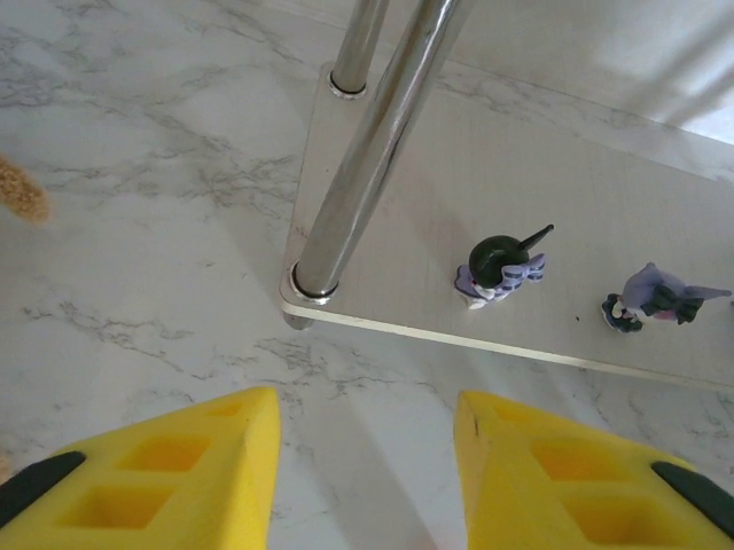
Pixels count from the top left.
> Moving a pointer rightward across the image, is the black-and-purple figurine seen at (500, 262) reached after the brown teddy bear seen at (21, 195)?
yes
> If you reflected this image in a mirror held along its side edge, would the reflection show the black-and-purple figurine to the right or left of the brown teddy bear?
left
